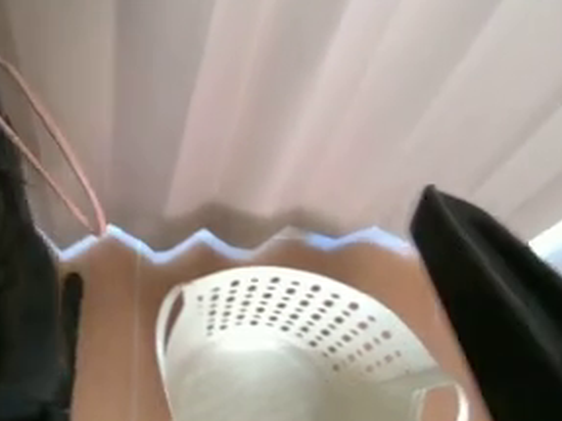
Q1. Find the depth of the spot at column 333, row 269.
1. 34 centimetres
2. 69 centimetres
3. 141 centimetres
A1. 3

Q2. Can you tell how far the spot at column 386, row 414 is from the camera?
1. 173 centimetres
2. 110 centimetres
A2. 2

Q3. Who is nearer to the camera, the spot at column 77, row 32 or the spot at column 83, row 165?
1. the spot at column 83, row 165
2. the spot at column 77, row 32
A3. 2

